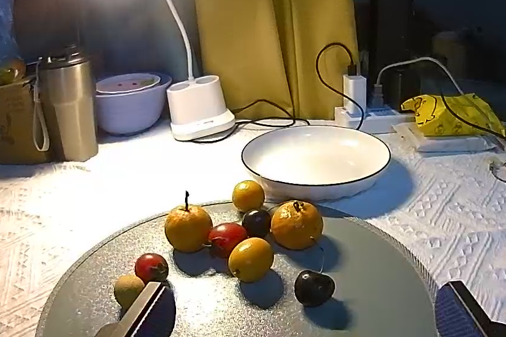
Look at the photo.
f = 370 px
- Judging by the photo, is the empty white bowl near x=316, y=160 more to the left or more to the right than the greenish fruit near x=127, y=289?
- right
- On screen, relative to the dark plum near x=313, y=286, is the lit desk lamp near x=196, y=114 up or down?
- up
- Direction in the image for moving the empty white bowl near x=316, y=160 to the dark plum near x=313, y=286? Answer up or down.
- down
- Is the dark plum near x=313, y=286 narrow enough to fit between fingers that open to 5cm?
- yes
- If the robot picked up the lit desk lamp near x=196, y=114, would it need to carry it left or right to reach the empty white bowl near x=316, y=160?
- right
- Determine whether the greenish fruit near x=127, y=289 is down or up from the lit desk lamp near x=196, y=114 in the image.
- down
